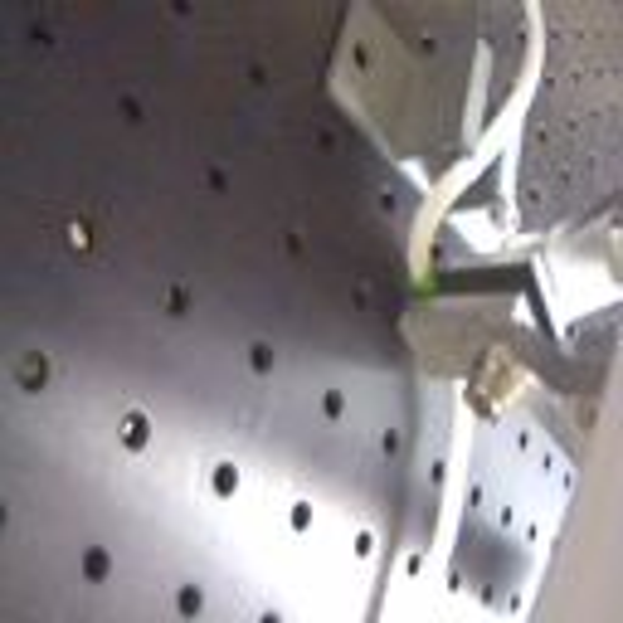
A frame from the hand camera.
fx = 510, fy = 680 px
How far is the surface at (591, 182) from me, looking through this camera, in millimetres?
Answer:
237 mm
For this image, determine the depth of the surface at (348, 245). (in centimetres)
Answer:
14.2 cm
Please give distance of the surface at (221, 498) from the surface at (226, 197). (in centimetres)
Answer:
5.5 cm
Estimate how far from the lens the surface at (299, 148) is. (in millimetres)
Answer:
132 mm
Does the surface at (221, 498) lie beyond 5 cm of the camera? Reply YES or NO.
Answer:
YES
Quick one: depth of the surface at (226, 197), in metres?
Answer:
0.120 m
